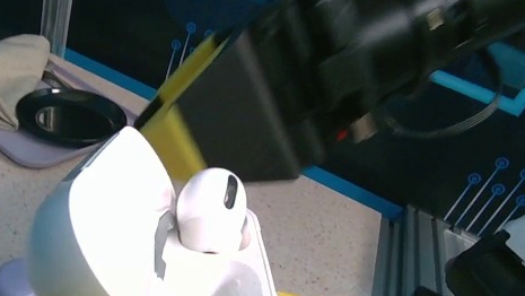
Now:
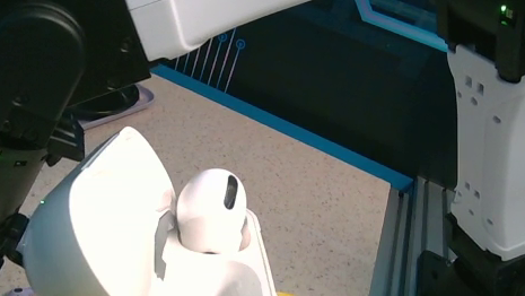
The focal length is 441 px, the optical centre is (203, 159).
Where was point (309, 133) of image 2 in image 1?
hidden
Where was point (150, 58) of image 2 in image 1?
moved
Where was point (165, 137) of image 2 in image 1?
hidden
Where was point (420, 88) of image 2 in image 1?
[410, 118]
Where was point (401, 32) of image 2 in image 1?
hidden
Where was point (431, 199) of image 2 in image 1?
[422, 230]
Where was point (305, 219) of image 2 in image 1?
[298, 254]
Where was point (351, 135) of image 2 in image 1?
[341, 162]
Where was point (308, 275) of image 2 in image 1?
out of view
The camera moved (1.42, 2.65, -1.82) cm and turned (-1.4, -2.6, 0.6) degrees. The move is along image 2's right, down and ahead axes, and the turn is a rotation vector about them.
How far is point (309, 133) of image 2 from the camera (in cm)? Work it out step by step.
In image 1: hidden, so can't triangulate
Estimated depth ≈ 77.5 cm
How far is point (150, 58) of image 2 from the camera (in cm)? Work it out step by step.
In image 1: it moved, so can't triangulate
Estimated depth ≈ 17.7 cm
